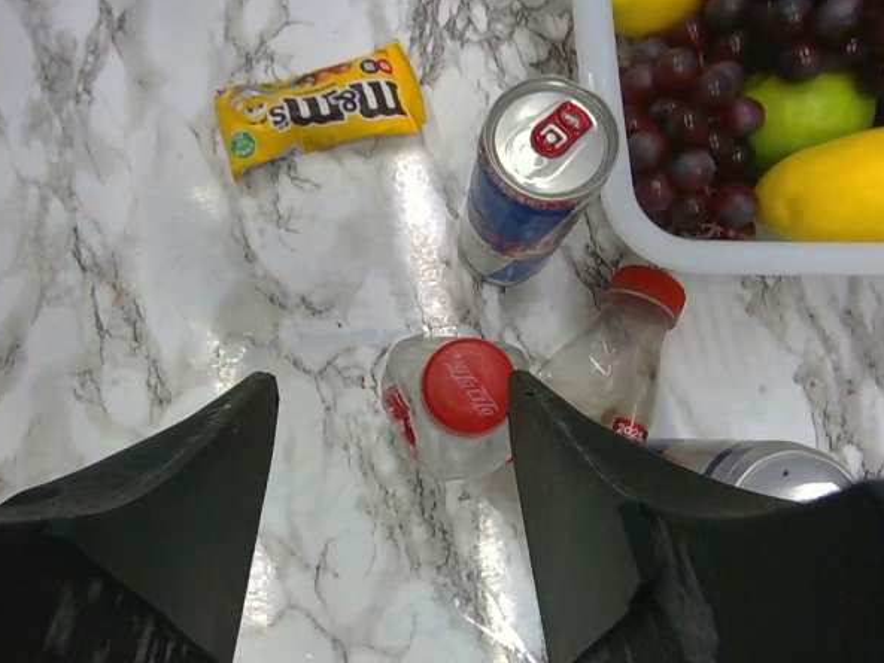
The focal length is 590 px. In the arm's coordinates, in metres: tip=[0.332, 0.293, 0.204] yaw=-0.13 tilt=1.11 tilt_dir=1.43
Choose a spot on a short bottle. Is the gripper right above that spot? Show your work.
Short bottle: pixel (439, 459)
Where the gripper would land: (394, 412)
Gap right in the picture ≈ 0.017 m
Gap up in the picture ≈ -0.019 m
Picture right, in the arm's axes = (cos(yaw), sin(yaw)) = (cos(-0.13), sin(-0.13)) = (0.992, -0.130)
Picture up, in the arm's axes = (-sin(yaw), cos(yaw)) = (0.130, 0.992)
Move = gap right · picture right + gap up · picture up = 0.017 · (0.992, -0.130) + (-0.019) · (0.130, 0.992) = (0.014, -0.021) m
New position = tip + move = (0.332, 0.293) + (0.014, -0.021) = (0.346, 0.272) m
Distance to move = √(0.014² + (-0.021)²) = 0.025 m
Lined up (within 0.02 m)? 0.025 ≥ 0.02, so no
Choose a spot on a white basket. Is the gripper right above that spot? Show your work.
White basket: pixel (707, 255)
Where the gripper would land: (394, 412)
Gap right in the picture ≈ 0.129 m
Gap up in the picture ≈ 0.060 m
Picture right, in the arm's axes = (cos(yaw), sin(yaw)) = (cos(-0.13), sin(-0.13)) = (0.992, -0.130)
Picture up, in the arm's axes = (-sin(yaw), cos(yaw)) = (0.130, 0.992)
Move = gap right · picture right + gap up · picture up = 0.129 · (0.992, -0.130) + 0.060 · (0.130, 0.992) = (0.136, 0.043) m
New position = tip + move = (0.332, 0.293) + (0.136, 0.043) = (0.468, 0.336) m
Distance to move = √(0.136² + 0.043²) = 0.143 m
Lined up (within 0.02 m)? 0.143 ≥ 0.02, so no
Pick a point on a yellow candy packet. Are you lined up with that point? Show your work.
Yellow candy packet: pixel (316, 105)
Where the gripper would land: (394, 412)
Gap right in the picture ≈ -0.045 m
Gap up in the picture ≈ 0.181 m
Picture right, in the arm's axes = (cos(yaw), sin(yaw)) = (cos(-0.13), sin(-0.13)) = (0.992, -0.130)
Picture up, in the arm's axes = (-sin(yaw), cos(yaw)) = (0.130, 0.992)
Move = gap right · picture right + gap up · picture up = -0.045 · (0.992, -0.130) + 0.181 · (0.130, 0.992) = (-0.021, 0.185) m
New position = tip + move = (0.332, 0.293) + (-0.021, 0.185) = (0.311, 0.478) m
Distance to move = √((-0.021)² + 0.185²) = 0.186 m
Lined up (within 0.02 m)? 0.186 ≥ 0.02, so no
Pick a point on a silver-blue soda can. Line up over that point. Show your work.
Silver-blue soda can: pixel (535, 172)
Where the gripper would land: (394, 412)
Gap right in the picture ≈ 0.053 m
Gap up in the picture ≈ 0.085 m
Picture right, in the arm's axes = (cos(yaw), sin(yaw)) = (cos(-0.13), sin(-0.13)) = (0.992, -0.130)
Picture up, in the arm's axes = (-sin(yaw), cos(yaw)) = (0.130, 0.992)
Move = gap right · picture right + gap up · picture up = 0.053 · (0.992, -0.130) + 0.085 · (0.130, 0.992) = (0.064, 0.077) m
New position = tip + move = (0.332, 0.293) + (0.064, 0.077) = (0.396, 0.370) m
Distance to move = √(0.064² + 0.077²) = 0.100 m
Lined up before the move (within 0.02 m)? 0.100 ≥ 0.02, so no
